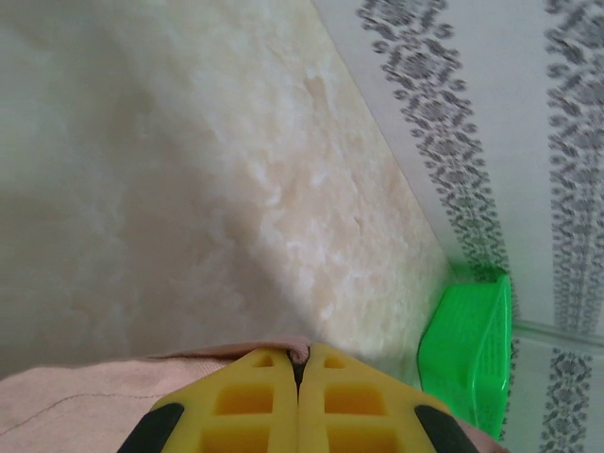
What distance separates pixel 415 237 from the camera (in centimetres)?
55.8

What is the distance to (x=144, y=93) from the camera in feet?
0.693

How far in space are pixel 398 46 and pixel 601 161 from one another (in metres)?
0.236

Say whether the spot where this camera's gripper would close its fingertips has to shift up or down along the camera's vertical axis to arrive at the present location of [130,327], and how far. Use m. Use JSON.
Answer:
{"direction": "down", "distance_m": 0.023}

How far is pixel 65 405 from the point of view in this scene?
18.9 centimetres

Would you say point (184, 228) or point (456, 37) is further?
point (456, 37)

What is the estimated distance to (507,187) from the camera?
1.486ft

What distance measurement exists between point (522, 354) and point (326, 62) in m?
0.831

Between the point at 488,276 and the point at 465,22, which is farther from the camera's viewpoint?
the point at 488,276

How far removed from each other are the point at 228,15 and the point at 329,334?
0.997 ft

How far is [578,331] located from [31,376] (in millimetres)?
964

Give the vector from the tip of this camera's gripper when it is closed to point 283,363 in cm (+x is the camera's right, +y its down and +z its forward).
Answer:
(-0.3, -0.5, -1.3)

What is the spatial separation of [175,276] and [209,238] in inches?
1.38

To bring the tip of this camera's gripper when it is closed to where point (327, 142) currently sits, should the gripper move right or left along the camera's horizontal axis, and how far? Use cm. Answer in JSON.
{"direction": "right", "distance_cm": 2.9}

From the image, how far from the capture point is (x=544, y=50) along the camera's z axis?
11.30 inches

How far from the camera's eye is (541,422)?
0.769 metres

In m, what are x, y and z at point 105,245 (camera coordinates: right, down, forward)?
(-0.104, 0.009, 0.201)

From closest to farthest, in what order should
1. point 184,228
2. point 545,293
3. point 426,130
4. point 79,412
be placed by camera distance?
point 79,412
point 184,228
point 426,130
point 545,293

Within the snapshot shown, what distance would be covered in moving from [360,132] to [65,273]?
0.314 metres

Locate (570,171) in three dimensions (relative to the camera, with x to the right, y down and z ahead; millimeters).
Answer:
(293, -62, 392)

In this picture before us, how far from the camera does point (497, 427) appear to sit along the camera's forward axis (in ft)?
2.520

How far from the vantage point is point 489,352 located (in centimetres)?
78.6

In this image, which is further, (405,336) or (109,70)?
(405,336)

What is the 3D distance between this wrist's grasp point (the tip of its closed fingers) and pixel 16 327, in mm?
154

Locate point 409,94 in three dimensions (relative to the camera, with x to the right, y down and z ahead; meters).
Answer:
(0.115, -0.137, 0.376)

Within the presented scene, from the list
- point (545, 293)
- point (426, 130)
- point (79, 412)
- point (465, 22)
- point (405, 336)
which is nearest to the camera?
point (79, 412)

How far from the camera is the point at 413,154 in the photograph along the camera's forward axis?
0.458 m
